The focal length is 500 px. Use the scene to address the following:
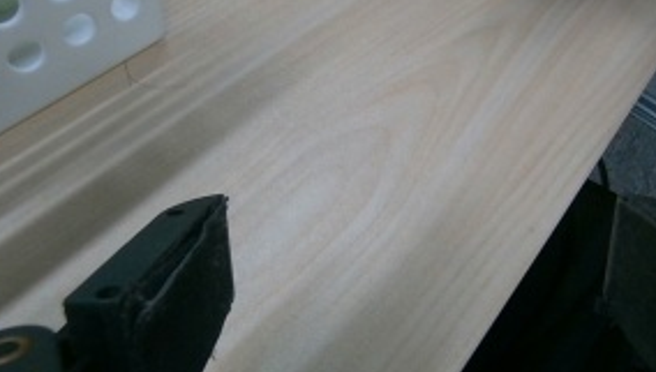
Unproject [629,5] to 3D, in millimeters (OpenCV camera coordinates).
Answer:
(141, -84, 219)

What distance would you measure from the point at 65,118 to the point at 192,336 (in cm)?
10.0

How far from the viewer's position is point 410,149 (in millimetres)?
163

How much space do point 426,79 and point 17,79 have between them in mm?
123

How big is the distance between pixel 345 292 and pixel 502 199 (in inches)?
2.38

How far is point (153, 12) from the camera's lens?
16.0cm

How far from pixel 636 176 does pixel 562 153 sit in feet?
3.025

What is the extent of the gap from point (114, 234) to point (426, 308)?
85 millimetres

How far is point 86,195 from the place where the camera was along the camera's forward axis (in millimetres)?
142

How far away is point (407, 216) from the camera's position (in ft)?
0.492

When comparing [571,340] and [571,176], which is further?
[571,340]

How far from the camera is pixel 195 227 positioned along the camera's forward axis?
0.278ft

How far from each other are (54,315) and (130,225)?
27 mm

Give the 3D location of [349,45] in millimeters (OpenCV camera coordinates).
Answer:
(9, -52, 184)

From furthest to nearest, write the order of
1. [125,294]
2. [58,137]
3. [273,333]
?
[58,137], [273,333], [125,294]

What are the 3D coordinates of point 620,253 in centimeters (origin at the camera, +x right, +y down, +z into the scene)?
(5.2, 1.2, 8.4)

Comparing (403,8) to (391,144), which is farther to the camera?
(403,8)

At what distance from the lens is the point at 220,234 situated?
9.2 centimetres

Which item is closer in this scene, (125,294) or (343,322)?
(125,294)

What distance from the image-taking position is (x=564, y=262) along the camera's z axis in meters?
0.242

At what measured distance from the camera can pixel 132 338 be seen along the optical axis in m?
0.065

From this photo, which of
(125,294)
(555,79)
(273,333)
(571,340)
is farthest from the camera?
(571,340)

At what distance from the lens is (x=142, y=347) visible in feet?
0.219
